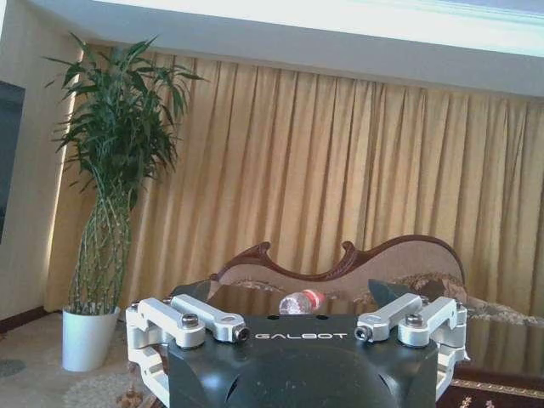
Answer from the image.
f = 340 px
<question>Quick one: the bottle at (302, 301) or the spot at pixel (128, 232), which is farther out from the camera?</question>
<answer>spot at pixel (128, 232)</answer>
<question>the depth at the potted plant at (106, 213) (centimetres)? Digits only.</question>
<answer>209</answer>
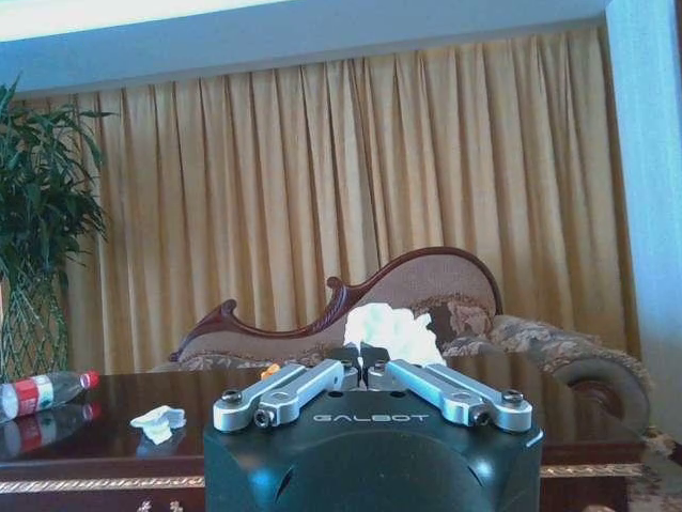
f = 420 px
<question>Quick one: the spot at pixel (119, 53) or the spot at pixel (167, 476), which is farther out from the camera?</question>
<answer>spot at pixel (119, 53)</answer>
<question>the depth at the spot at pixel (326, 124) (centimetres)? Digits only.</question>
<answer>270</answer>
